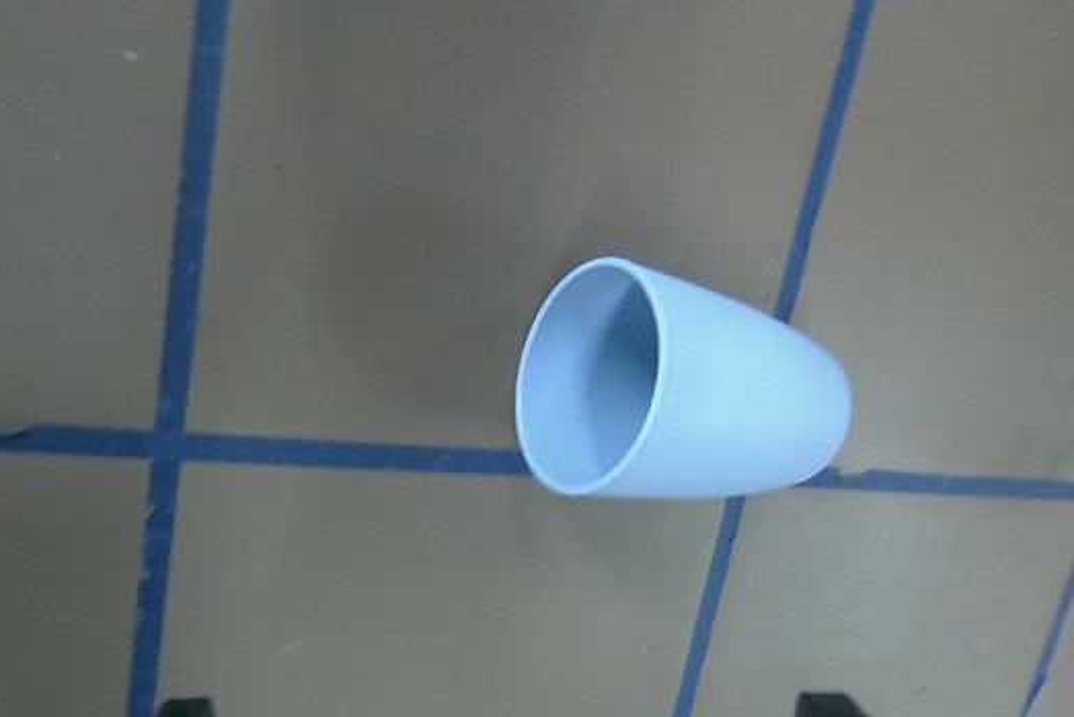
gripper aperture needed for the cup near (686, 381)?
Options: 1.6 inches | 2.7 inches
2.7 inches
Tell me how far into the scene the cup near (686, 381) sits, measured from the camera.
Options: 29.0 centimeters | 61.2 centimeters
29.0 centimeters
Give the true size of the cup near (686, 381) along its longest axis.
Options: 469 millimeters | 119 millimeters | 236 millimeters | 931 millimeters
119 millimeters
